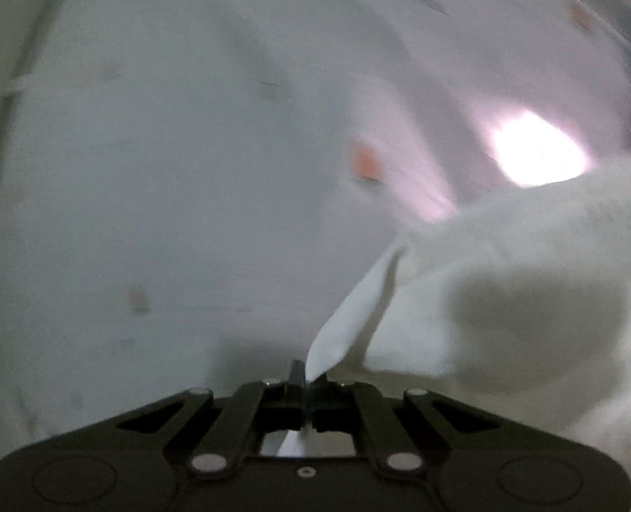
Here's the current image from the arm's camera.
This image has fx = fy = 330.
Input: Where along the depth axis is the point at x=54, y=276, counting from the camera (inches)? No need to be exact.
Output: 24 in.
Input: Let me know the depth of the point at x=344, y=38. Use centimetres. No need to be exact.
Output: 44 cm.
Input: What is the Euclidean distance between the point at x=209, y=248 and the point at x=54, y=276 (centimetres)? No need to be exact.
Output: 45 cm.
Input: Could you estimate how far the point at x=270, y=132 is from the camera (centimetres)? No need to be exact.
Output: 50 cm.
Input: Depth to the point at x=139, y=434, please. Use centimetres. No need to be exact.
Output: 6 cm.
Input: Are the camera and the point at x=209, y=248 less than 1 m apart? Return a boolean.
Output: True
